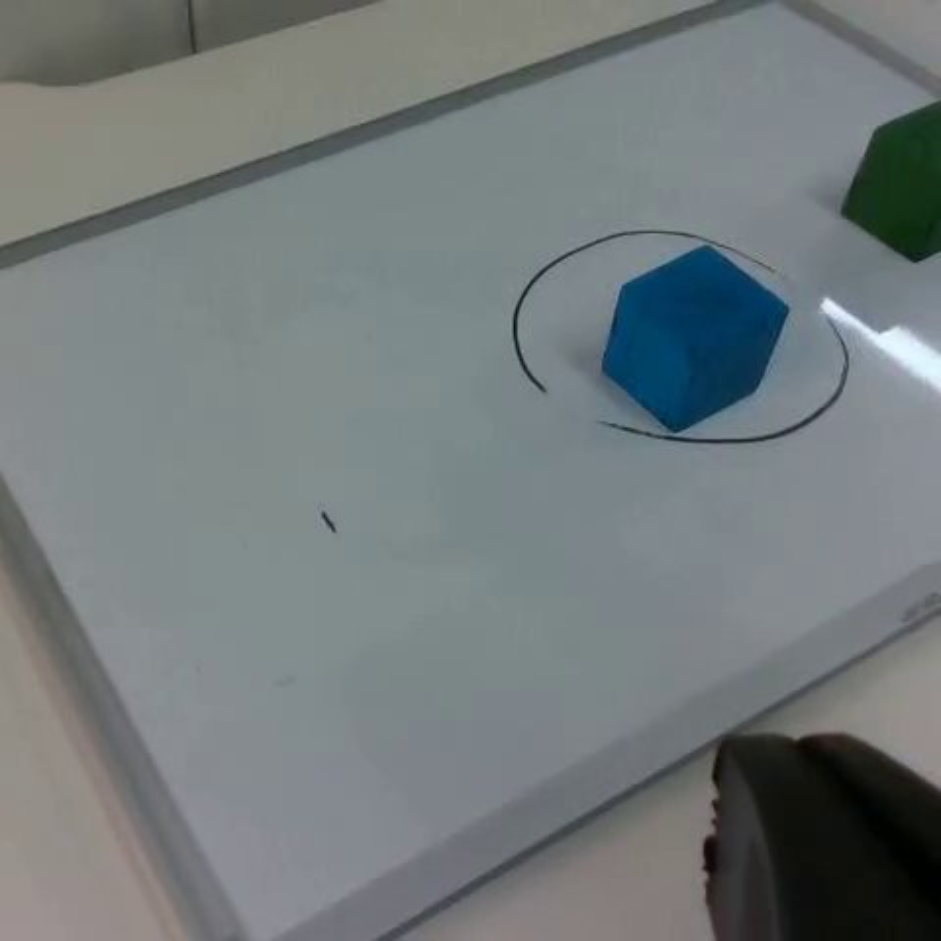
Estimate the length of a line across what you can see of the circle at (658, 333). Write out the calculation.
Physical size ≈ 15.0 cm
Endpoints: (514, 310), (848, 365)
Apparent size = √((848 - 514)² + (365 - 310)²) = 338 px
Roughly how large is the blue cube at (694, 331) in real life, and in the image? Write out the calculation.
Physical size ≈ 6.8 cm
Endpoints: (635, 400), (746, 273)
Apparent size = √((746 - 635)² + (400 - 273)²) = 169 px
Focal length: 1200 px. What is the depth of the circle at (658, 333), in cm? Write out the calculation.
Depth = focal length × physical size / apparent size = 1200 × 15.0 / 338 = 53.3 cm
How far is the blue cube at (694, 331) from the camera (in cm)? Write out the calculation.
Depth = focal length × physical size / apparent size = 1200 × 6.8 / 169 = 48.3 cm
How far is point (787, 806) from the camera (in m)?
0.101
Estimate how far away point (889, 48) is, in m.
0.717
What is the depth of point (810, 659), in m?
0.442
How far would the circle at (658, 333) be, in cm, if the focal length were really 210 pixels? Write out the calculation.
Depth = focal length × physical size / apparent size = 210 × 15.0 / 338 = 9.3 cm
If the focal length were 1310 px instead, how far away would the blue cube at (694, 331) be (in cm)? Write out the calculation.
Depth = focal length × physical size / apparent size = 1310 × 6.8 / 169 = 52.7 cm
